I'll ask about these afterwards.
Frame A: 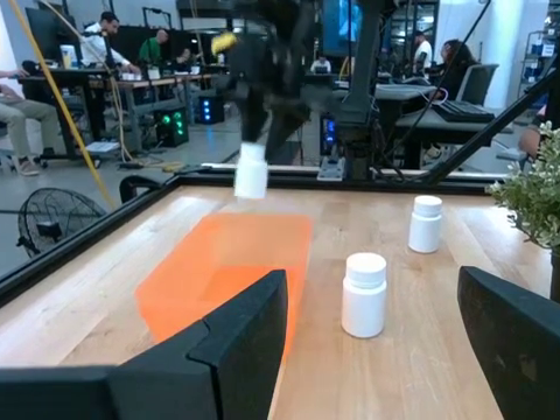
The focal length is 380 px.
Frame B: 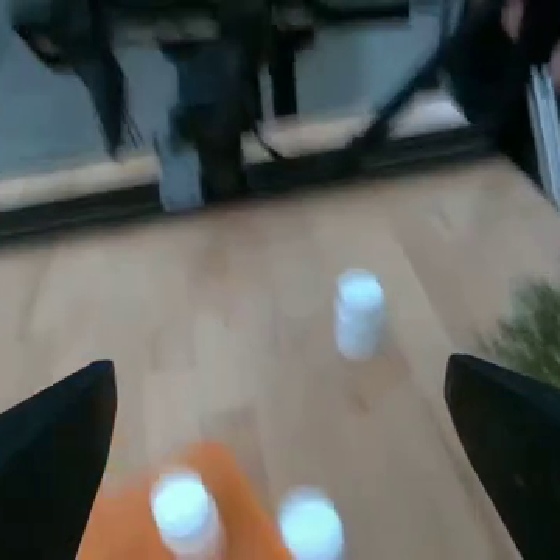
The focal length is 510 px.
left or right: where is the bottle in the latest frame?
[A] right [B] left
[B] left

